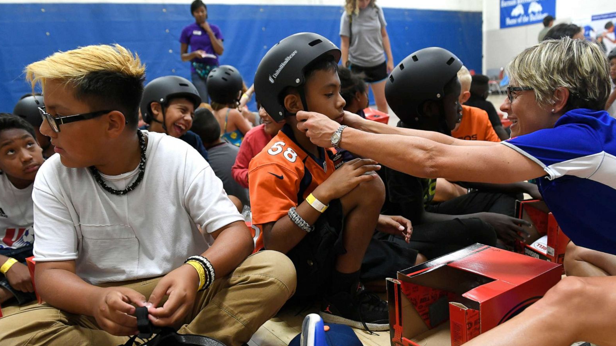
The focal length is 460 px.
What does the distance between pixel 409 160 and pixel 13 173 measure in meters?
2.09

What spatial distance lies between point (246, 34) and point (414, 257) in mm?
7450

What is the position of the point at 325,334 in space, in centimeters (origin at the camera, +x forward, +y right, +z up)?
(154, 6, -54)

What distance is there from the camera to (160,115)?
10.4 ft

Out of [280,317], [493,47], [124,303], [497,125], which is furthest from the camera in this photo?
[493,47]

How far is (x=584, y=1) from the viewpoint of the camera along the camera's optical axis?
10.9m

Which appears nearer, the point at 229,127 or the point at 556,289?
the point at 556,289

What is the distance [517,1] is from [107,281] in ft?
43.0

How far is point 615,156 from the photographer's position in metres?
1.33

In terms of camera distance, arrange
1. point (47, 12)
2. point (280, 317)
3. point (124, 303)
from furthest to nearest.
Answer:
point (47, 12) → point (280, 317) → point (124, 303)

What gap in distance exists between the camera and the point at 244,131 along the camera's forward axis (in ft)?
13.2

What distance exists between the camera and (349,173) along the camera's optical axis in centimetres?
181

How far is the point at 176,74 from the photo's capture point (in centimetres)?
798

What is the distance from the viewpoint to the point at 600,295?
125cm

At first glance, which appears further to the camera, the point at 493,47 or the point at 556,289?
the point at 493,47

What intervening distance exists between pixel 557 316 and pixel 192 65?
242 inches

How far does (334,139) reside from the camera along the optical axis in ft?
5.45

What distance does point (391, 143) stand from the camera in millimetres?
1550

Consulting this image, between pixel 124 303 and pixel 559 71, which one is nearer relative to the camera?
pixel 124 303

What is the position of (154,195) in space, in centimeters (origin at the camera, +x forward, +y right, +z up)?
(161, -53, -8)

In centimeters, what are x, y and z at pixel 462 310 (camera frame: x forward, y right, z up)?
(133, 44, -40)

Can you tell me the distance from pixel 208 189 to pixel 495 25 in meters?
13.0

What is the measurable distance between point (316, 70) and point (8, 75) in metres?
6.48
